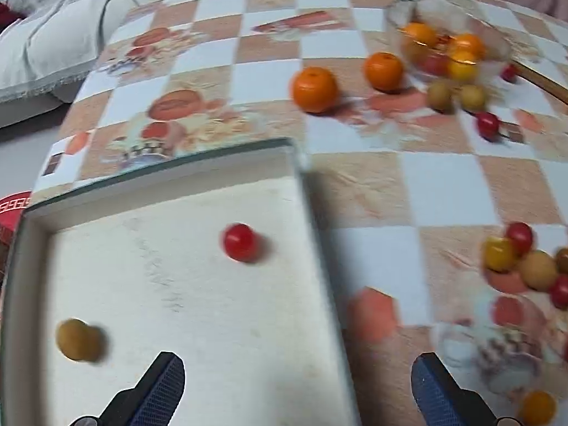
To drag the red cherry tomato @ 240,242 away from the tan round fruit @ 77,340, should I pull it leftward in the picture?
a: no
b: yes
a
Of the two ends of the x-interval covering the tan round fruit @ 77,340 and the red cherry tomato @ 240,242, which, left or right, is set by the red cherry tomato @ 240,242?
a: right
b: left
a
